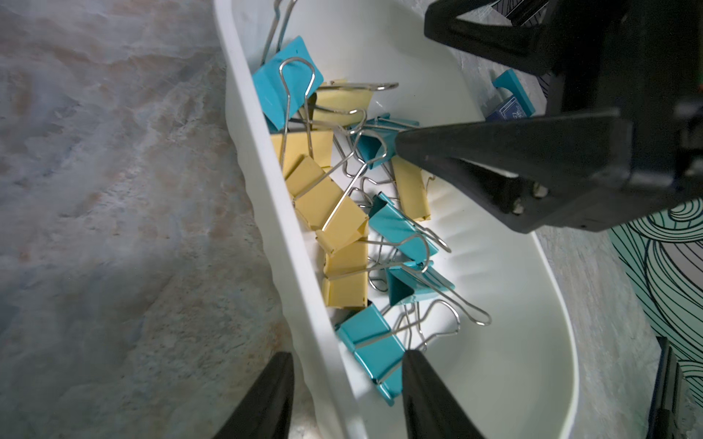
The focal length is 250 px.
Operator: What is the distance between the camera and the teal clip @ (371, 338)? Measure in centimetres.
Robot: 13.7 centimetres.
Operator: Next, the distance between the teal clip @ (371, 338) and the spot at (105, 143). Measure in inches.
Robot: 6.1 inches.
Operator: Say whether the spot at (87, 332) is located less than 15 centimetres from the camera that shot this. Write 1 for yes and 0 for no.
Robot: 1
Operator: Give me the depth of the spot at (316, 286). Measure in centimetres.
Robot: 7.8 centimetres.
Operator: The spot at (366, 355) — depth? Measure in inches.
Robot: 5.3 inches.
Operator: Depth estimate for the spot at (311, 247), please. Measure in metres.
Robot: 0.145 metres.
